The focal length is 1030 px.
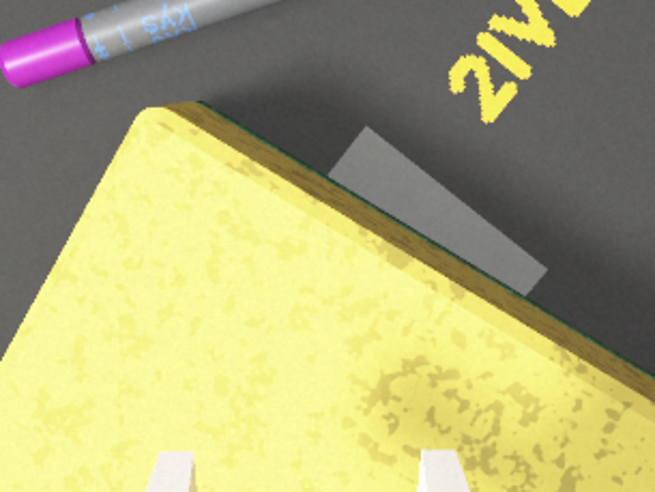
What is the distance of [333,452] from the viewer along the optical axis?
0.134 meters

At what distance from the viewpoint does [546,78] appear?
0.527 ft

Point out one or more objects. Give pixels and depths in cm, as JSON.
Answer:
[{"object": "sponge", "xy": [331, 435], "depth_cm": 13.4}]

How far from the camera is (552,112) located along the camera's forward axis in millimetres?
161

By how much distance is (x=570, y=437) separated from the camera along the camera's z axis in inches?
5.22

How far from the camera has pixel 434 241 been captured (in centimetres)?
16.4
